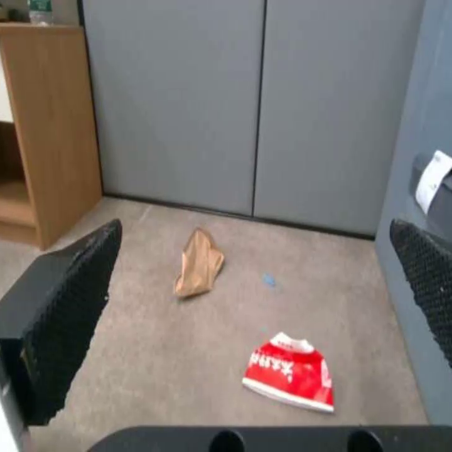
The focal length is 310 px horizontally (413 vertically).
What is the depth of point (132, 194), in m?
1.173
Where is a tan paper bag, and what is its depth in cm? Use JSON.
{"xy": [198, 270], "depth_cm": 83.2}
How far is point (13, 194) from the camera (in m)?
0.997
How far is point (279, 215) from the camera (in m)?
1.092
